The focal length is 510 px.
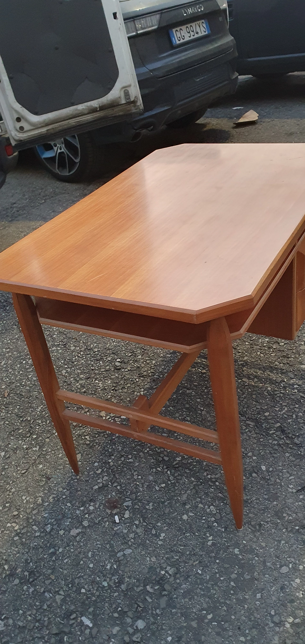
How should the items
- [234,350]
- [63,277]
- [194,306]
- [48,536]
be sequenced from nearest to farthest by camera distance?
[194,306] < [63,277] < [48,536] < [234,350]

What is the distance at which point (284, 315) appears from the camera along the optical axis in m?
1.81

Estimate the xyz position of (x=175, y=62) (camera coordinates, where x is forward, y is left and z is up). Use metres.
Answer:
(3.54, -0.16, 1.79)

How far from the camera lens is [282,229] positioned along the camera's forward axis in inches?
55.1

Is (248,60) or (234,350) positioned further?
(248,60)

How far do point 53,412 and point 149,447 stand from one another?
42 centimetres

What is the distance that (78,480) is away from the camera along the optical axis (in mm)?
1843

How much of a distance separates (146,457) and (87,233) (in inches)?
33.2

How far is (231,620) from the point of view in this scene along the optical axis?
135cm

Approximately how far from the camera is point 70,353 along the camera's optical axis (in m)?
2.49

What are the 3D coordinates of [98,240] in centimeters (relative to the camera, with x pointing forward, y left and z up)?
(154, 16, 24)

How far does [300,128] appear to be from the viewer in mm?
4359

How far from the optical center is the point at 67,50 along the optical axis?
3.27m

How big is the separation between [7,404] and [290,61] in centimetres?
430

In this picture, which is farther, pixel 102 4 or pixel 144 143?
pixel 144 143

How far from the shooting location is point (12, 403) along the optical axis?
2.25 m

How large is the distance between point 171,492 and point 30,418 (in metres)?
0.74

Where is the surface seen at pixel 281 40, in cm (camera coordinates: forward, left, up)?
(482, -121, 265)

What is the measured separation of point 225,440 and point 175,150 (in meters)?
1.35

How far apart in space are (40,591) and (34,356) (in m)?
0.69

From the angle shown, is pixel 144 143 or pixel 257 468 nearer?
pixel 257 468

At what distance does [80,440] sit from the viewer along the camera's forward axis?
79.2 inches

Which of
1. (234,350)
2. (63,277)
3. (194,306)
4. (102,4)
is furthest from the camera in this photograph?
(102,4)
